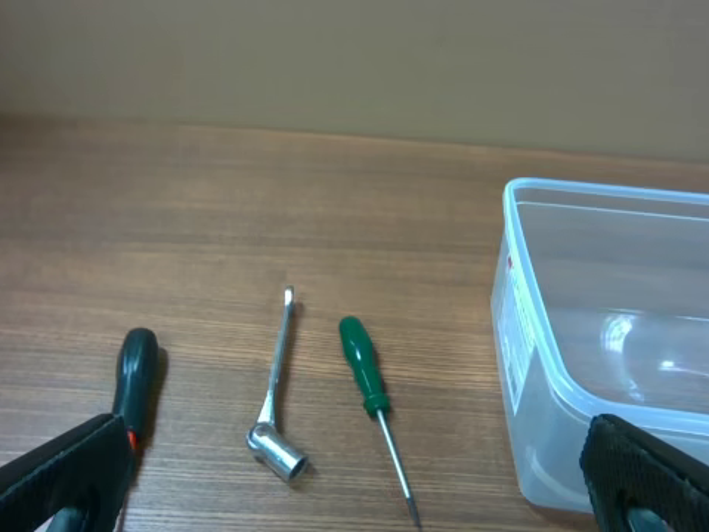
<question>To list the screwdriver at 355,339 ahead of the dark rounded handle at 139,355 when naming things across the image from one edge to the other, which edge, left or right, do you begin at?</question>
<answer>right</answer>
<question>If this photo were rotated 90 degrees counterclockwise, would the screwdriver at 355,339 end up below or above the dark rounded handle at 139,355?</question>
<answer>above</answer>
